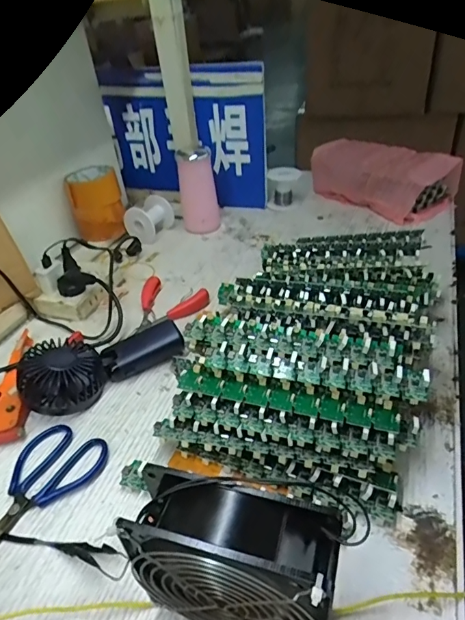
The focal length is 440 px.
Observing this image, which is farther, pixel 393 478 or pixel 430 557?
pixel 393 478

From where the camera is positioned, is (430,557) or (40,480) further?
(40,480)

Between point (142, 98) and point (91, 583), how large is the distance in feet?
2.34

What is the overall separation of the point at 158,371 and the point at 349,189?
0.48m

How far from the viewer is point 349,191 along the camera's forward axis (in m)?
0.77

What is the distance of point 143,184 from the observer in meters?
0.86

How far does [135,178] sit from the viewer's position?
861mm

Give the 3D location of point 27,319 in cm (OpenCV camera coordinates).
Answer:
(-27.9, 1.3, 59.8)

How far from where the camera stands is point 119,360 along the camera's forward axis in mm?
489

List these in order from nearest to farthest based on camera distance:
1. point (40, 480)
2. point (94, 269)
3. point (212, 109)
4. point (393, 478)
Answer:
point (393, 478) < point (40, 480) < point (94, 269) < point (212, 109)

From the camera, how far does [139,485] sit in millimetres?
388

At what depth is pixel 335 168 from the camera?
0.77m

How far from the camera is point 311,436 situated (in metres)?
0.37

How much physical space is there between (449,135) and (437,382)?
80.1 cm

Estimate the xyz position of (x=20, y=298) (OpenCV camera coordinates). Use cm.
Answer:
(-28.1, -1.5, 58.4)

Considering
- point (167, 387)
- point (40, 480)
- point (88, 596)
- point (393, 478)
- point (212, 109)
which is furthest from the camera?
point (212, 109)

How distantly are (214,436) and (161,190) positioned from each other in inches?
22.96

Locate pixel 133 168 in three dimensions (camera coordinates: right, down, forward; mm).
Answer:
(-191, -274, 851)

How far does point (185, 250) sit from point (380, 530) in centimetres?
50.1

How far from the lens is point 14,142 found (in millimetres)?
776

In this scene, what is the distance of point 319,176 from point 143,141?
33.0cm

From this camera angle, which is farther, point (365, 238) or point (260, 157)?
point (260, 157)

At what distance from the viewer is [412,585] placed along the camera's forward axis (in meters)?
0.31
